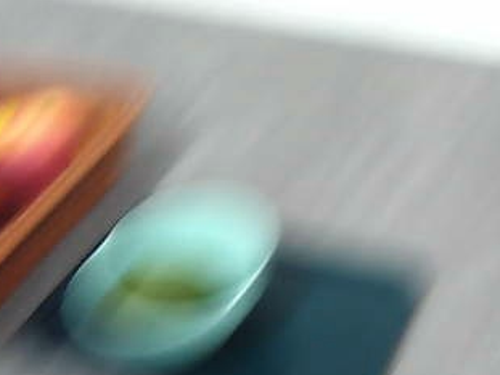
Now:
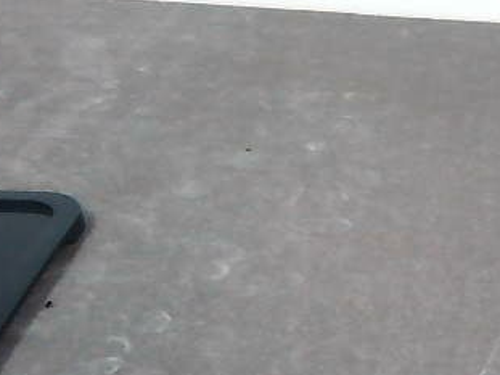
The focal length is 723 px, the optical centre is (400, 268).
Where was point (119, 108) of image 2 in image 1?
[435, 185]
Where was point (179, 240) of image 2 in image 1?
[474, 320]
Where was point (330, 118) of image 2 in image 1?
out of view
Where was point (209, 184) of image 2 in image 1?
[495, 270]
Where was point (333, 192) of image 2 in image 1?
out of view
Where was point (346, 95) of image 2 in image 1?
out of view
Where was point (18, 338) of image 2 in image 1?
out of view
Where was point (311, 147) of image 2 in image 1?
out of view
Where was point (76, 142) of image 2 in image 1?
[407, 218]
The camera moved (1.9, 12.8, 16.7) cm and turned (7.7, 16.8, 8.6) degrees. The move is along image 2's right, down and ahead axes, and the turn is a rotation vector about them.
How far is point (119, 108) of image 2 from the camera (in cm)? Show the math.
In image 1: (435, 185)
Lens distortion: small
Without the rotation = (435, 185) rotated by (-7.7, -16.8, -8.6) degrees = (214, 294)
Parallax in y = 294 - 108 = 186 px
Pixels from centre = 294 - 268 = 26 px
Depth = (focal length * move down - pixels from centre * move ahead) / parallax = (723 * 12.8 - 26 * 16.7) / 186 = (9254.4 - 434.2) / 186 = 8820.2 / 186 = 47.4 cm
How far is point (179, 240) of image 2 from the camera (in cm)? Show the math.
In image 1: (474, 320)
Lens distortion: small
Without the rotation = (474, 320) rotated by (-7.7, -16.8, -8.6) degrees = (275, 425)
Parallax in y = 425 - 240 = 185 px
Pixels from centre = 425 - 268 = 157 px
Depth = (focal length * move down - pixels from centre * move ahead) / parallax = (723 * 12.8 - 157 * 16.7) / 185 = (9254.4 - 2621.9) / 185 = 6632.5 / 185 = 35.9 cm
